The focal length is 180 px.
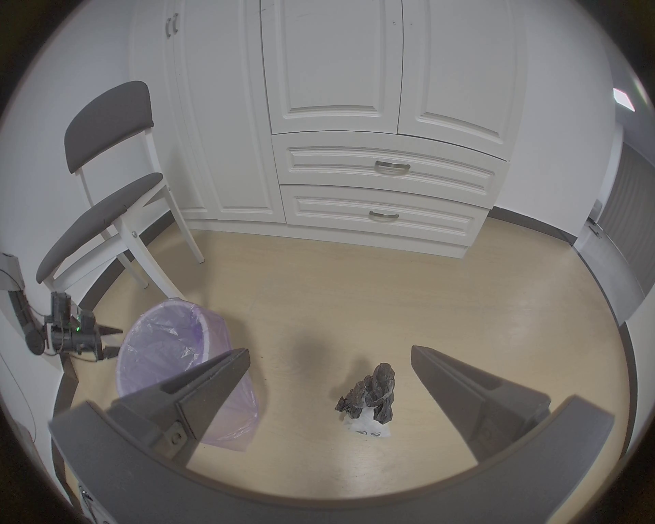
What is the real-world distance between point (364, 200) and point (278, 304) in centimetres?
46.6

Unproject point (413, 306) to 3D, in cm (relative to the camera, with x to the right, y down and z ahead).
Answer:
(28.0, 14.5, 53.5)

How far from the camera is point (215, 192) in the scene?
0.706 m

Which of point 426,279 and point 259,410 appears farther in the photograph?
point 426,279

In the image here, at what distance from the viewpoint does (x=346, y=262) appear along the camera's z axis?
69.4 centimetres

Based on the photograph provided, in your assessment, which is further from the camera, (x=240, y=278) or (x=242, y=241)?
(x=242, y=241)

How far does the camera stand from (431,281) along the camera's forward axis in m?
0.605

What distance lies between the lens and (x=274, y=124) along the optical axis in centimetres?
47.2

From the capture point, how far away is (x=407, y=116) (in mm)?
389

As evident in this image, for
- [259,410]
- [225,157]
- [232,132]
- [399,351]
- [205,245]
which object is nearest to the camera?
[259,410]

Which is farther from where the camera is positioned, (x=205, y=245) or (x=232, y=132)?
(x=205, y=245)

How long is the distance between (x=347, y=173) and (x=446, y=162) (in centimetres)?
32.2

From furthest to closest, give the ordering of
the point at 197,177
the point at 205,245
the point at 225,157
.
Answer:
the point at 205,245 > the point at 197,177 > the point at 225,157

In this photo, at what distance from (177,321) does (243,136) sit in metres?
0.614

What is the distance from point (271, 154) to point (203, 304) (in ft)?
1.930

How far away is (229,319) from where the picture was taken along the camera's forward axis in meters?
0.517

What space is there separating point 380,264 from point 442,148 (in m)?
0.457

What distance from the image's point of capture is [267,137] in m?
0.507

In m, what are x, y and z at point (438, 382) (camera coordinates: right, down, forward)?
(0.051, 0.055, 0.063)

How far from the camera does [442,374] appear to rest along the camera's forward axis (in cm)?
6.0

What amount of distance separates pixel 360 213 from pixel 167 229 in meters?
1.305

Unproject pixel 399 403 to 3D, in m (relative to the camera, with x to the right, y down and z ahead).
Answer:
(0.172, 0.338, 0.338)

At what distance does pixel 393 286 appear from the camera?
1.965 feet
